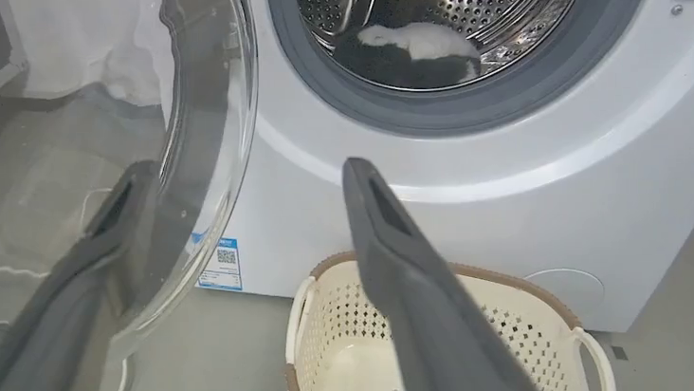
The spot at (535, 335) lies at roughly 617 mm from the camera.
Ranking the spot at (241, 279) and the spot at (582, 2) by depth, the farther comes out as the spot at (241, 279).
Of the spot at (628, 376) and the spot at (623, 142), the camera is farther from the spot at (628, 376).
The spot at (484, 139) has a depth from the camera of 544 mm.
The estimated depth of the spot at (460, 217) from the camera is 594 mm.
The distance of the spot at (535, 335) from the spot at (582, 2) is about 380 mm.
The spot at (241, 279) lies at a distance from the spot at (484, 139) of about 390 mm.
